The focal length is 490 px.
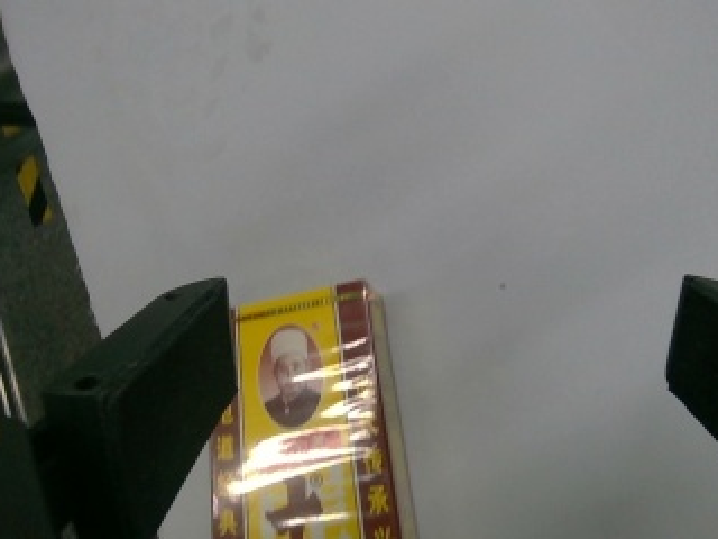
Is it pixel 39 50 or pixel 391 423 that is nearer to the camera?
pixel 391 423

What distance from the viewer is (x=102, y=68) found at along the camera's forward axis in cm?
26.9

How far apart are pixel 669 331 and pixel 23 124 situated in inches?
54.34

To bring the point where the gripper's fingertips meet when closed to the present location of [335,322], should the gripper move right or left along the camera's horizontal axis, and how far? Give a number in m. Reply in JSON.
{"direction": "left", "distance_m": 0.026}

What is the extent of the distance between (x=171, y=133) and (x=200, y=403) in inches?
7.56

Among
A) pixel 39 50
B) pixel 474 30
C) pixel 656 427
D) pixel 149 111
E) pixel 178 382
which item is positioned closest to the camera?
pixel 178 382

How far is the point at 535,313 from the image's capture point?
170 mm

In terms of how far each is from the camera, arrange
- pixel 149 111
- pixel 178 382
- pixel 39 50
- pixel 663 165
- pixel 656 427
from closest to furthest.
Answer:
pixel 178 382
pixel 656 427
pixel 663 165
pixel 149 111
pixel 39 50

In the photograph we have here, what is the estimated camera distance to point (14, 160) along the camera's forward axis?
3.880 feet

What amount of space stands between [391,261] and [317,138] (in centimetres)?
6.9

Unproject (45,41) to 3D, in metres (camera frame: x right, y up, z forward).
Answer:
(-0.175, 0.128, 0.287)

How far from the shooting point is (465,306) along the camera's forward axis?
0.584 feet

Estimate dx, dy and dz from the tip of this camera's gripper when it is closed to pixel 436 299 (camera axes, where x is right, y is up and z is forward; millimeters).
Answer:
(11, -4, 70)

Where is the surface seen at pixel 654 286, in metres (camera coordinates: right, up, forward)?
(0.103, -0.006, 0.161)

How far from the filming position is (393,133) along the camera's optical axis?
0.684ft

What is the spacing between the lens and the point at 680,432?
147 millimetres

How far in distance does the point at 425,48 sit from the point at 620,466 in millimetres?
184

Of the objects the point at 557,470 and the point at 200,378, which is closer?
the point at 200,378

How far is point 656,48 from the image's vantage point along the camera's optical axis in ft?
0.612

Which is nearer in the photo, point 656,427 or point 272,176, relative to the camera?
point 656,427

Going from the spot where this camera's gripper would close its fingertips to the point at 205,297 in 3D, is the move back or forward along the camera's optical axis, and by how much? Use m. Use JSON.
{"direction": "back", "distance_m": 0.022}

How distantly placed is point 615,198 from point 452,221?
61mm

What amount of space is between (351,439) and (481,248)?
3.31 inches

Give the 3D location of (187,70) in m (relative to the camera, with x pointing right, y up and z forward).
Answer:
(-0.086, 0.100, 0.252)

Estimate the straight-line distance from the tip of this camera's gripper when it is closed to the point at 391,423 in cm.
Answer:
6.3

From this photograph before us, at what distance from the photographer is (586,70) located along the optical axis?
0.192m

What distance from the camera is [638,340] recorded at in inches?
6.21
